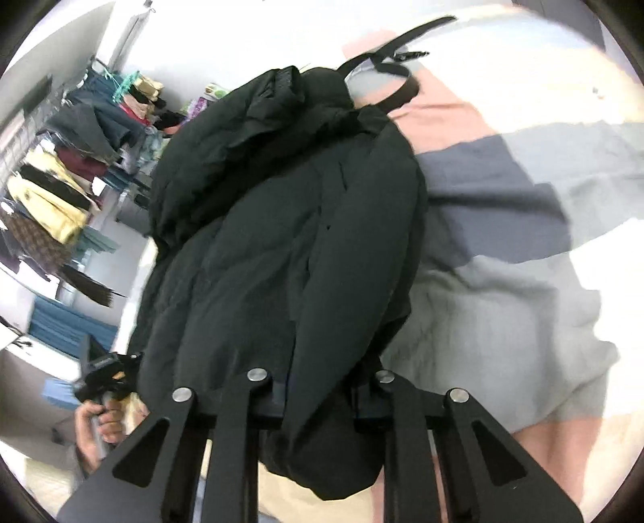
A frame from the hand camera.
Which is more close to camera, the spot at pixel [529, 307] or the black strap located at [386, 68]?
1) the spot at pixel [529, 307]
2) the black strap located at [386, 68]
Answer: 1
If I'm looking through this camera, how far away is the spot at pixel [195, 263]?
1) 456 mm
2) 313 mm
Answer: 2
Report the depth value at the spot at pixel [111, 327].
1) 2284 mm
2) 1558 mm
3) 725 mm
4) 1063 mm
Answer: 2
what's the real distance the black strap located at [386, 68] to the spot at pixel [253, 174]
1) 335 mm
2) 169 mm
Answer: 1
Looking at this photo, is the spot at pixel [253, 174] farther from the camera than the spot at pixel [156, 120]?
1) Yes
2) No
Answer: 2
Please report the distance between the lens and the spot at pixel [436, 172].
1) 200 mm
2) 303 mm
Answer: 1
